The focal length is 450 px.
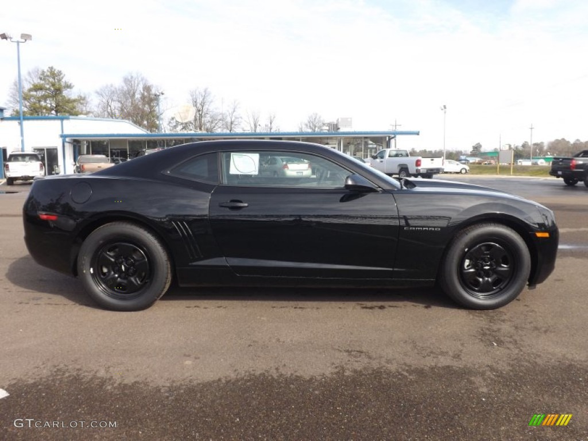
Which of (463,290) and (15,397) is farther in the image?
(463,290)

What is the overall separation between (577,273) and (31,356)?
532 centimetres

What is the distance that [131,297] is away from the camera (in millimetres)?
3779

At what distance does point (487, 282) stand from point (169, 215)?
271 centimetres

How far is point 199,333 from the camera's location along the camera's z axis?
334 cm

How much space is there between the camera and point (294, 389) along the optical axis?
2.59 meters

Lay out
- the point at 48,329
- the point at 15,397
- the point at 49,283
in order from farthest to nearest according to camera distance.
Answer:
the point at 49,283 > the point at 48,329 > the point at 15,397

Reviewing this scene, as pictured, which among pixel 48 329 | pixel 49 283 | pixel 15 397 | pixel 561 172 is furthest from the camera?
pixel 561 172

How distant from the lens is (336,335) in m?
3.31

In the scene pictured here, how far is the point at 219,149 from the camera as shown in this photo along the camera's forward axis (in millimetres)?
3855

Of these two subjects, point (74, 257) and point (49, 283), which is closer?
point (74, 257)

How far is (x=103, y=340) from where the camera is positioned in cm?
324

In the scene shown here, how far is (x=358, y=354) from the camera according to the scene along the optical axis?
303 cm

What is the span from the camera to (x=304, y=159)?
12.6 feet

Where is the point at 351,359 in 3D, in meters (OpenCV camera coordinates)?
(0.38, 0.92, 2.94)

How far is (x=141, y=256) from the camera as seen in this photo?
3.75 m

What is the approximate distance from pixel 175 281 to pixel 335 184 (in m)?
1.90

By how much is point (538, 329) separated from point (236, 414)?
95.9 inches

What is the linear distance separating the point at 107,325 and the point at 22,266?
2450 millimetres

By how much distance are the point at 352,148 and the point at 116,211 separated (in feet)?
102

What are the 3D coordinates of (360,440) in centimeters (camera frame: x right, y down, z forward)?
(32, 105, 214)

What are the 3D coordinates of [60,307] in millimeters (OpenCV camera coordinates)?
(-2040, 758, 3893)

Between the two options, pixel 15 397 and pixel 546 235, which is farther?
pixel 546 235
